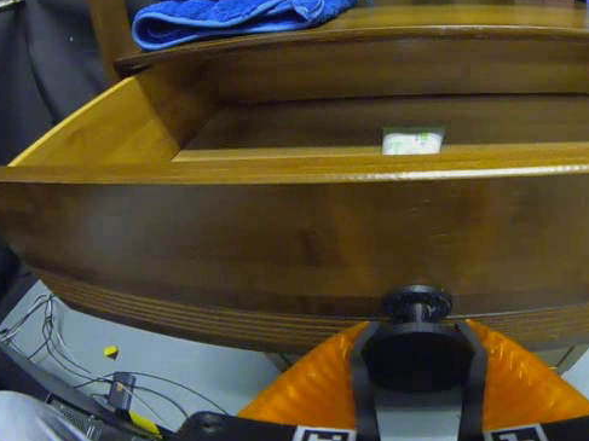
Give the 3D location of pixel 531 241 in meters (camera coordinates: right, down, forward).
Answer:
(0.076, 0.010, 0.114)

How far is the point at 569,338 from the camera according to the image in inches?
5.02

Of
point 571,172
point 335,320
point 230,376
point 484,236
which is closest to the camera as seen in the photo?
point 571,172

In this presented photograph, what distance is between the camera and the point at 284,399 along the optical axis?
0.102 meters

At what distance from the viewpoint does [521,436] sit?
62mm

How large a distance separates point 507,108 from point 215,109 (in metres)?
0.342

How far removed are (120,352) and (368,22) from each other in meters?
1.138

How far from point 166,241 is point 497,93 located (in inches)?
15.14

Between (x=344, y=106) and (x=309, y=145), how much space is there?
87 mm

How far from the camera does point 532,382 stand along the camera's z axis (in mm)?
88

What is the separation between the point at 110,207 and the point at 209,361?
2.944ft

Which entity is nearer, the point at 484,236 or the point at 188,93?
the point at 484,236

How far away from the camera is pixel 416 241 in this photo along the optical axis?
0.409ft

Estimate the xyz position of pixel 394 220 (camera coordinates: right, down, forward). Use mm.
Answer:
(31, 0, 121)

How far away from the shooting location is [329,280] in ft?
0.484

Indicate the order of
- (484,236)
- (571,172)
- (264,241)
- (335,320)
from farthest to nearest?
(335,320), (264,241), (484,236), (571,172)

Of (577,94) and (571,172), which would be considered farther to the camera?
(577,94)

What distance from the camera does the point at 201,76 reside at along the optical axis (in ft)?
1.403

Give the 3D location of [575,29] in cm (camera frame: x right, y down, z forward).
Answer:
(18.3, -14.9, 18.8)

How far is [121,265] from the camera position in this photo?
182 mm

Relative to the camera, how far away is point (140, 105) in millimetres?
339

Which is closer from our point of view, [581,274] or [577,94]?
[581,274]
